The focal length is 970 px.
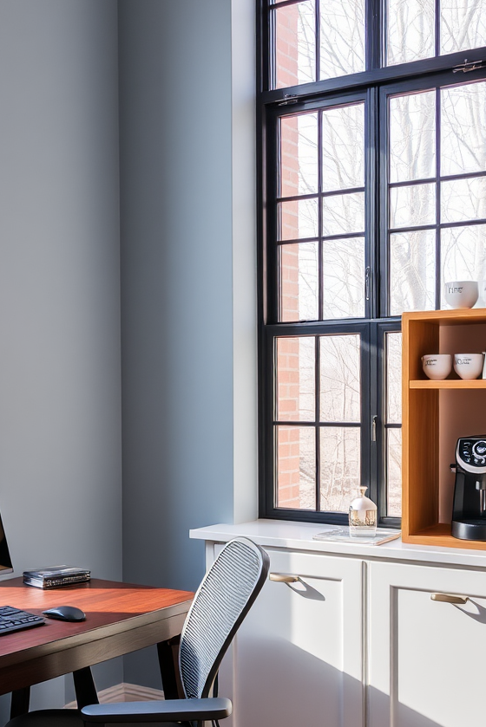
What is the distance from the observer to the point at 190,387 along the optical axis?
343 centimetres

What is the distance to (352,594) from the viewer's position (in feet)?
9.13

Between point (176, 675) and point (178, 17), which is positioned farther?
point (178, 17)

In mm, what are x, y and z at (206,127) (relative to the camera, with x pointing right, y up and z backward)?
(-130, 804, -3440)

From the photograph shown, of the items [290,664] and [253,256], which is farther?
[253,256]

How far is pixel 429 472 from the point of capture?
2984mm

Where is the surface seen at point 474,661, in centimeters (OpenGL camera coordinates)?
(62, -80, -260)

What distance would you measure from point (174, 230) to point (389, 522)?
4.15 feet

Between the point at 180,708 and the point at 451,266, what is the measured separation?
5.84 feet

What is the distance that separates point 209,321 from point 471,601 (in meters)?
1.32

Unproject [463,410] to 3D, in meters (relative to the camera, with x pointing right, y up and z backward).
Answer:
(0.67, -0.15, -3.02)

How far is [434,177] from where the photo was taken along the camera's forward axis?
3.17m

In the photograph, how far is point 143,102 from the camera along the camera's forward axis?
3.62 meters

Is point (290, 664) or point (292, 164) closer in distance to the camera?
point (290, 664)

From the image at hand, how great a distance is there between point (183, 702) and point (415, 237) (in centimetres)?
181

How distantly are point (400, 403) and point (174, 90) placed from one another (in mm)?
1368

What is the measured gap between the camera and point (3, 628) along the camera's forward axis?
2141 millimetres

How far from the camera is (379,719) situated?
8.94 ft

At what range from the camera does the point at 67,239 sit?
3.38 meters

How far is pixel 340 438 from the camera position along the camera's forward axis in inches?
130

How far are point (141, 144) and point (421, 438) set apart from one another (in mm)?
1522
